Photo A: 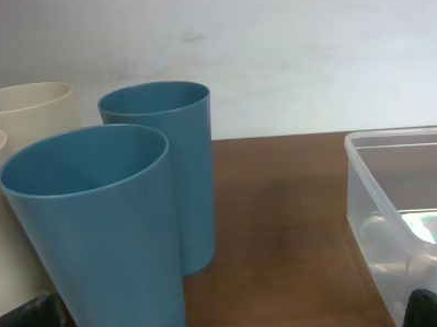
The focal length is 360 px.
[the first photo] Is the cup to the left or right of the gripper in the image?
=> Left
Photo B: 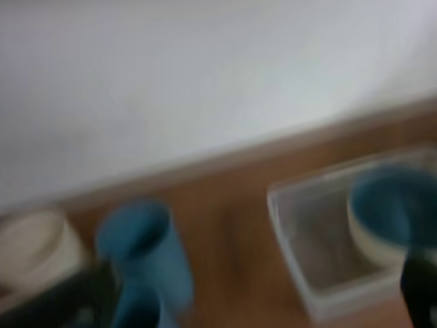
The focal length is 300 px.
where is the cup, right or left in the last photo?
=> Left
